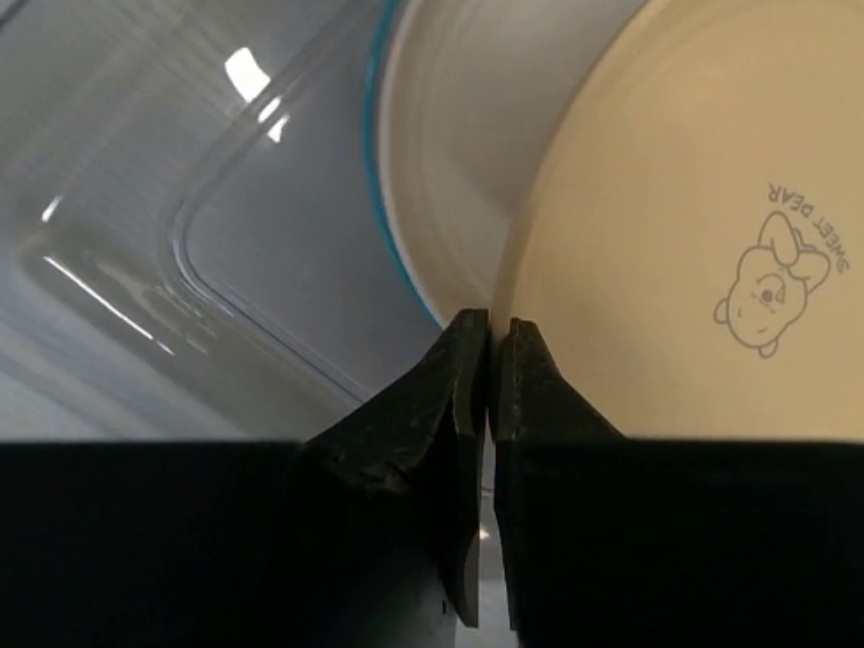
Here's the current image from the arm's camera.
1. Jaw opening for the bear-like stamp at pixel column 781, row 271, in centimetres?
Approximately 3.3 centimetres.
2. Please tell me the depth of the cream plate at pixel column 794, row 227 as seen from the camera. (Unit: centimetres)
About 18.7 centimetres from the camera.
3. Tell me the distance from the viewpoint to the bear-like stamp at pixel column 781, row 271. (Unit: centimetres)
Close to 18.9 centimetres.
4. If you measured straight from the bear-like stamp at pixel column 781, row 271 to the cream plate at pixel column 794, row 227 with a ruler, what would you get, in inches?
Straight line: 0.5 inches.
